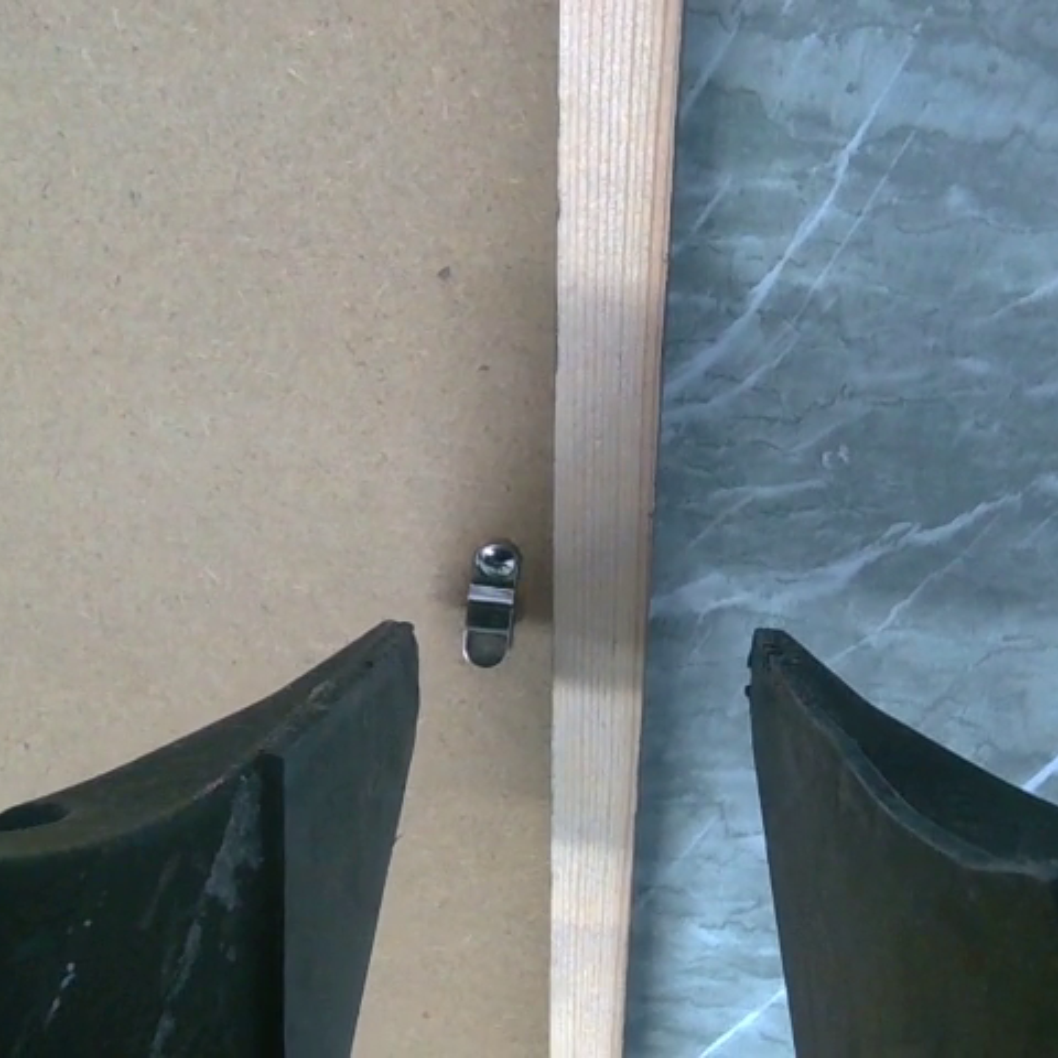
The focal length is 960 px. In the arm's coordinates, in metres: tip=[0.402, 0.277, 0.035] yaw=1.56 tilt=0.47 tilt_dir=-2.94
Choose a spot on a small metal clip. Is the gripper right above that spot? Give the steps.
Small metal clip: at (499, 556)
Spot straight below the gripper: (590, 609)
Error right in the image: about -0.016 m
Error up in the image: about 0.007 m
Image right, in the arm's axes = (cos(yaw), sin(yaw)) = (cos(1.56), sin(1.56)) = (0.011, 1.000)
Image up, in the arm's axes = (-sin(yaw), cos(yaw)) = (-1.000, 0.011)
Move = error right * image right + error up * image up = -0.016 * (0.011, 1.000) + 0.007 * (-1.000, 0.011) = (-0.007, -0.016) m
New position = tip + move = (0.402, 0.277) + (-0.007, -0.016) = (0.395, 0.261) m
Distance to move = sqrt((-0.007)^2 + (-0.016)^2) = 0.017 m
Lined up (within 0.02 m)? 0.017 < 0.02, so yes
